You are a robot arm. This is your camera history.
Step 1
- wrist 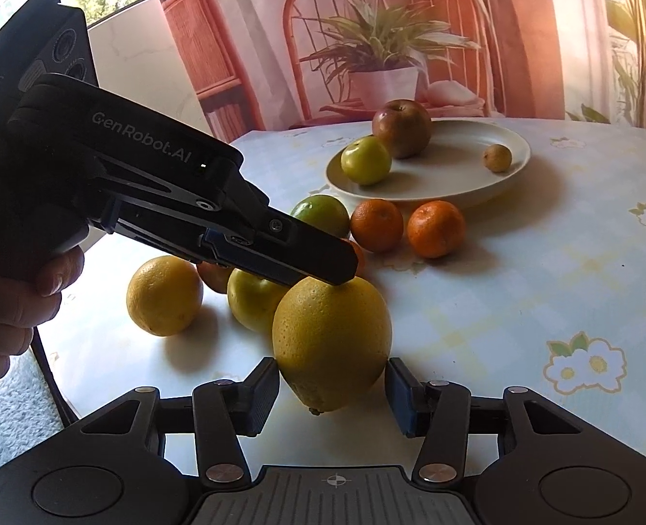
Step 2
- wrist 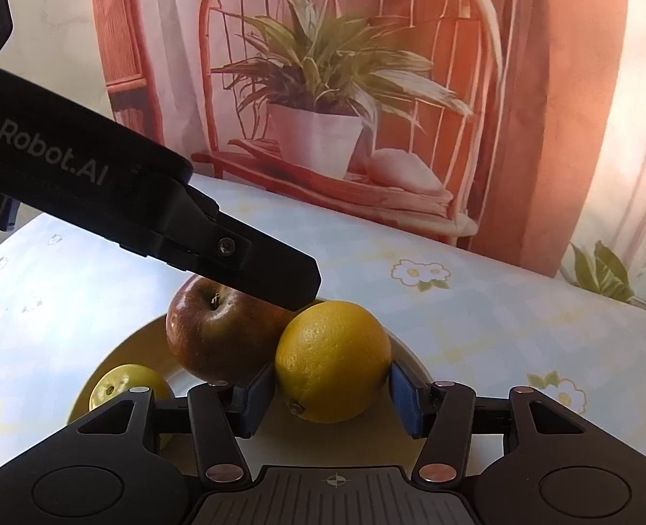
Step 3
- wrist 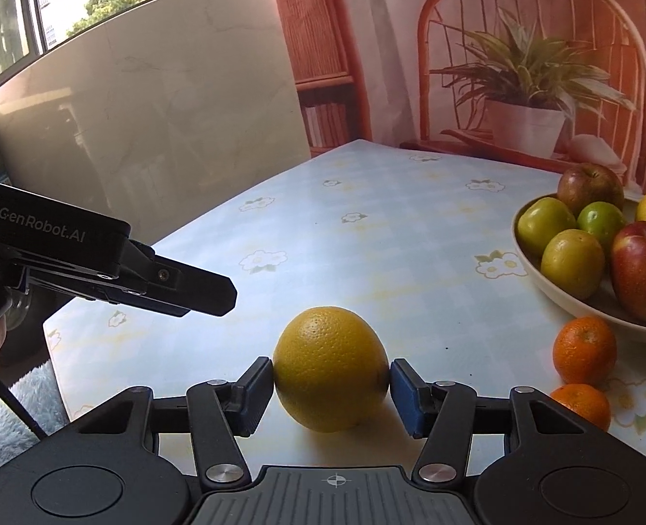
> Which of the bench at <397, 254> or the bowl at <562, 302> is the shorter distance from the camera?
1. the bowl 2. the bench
1. the bowl
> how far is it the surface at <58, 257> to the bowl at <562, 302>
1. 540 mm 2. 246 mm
2. 246 mm
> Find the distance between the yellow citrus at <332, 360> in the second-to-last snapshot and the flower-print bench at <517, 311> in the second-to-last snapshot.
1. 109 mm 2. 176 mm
2. 176 mm
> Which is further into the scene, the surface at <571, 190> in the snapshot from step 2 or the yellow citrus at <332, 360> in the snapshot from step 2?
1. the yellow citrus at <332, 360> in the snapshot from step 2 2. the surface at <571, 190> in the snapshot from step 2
2. the surface at <571, 190> in the snapshot from step 2
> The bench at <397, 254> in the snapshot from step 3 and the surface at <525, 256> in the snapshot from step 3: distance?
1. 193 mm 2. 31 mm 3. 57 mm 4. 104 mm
4. 104 mm
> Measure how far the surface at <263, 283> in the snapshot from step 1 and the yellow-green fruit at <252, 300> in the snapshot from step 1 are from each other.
12 mm.
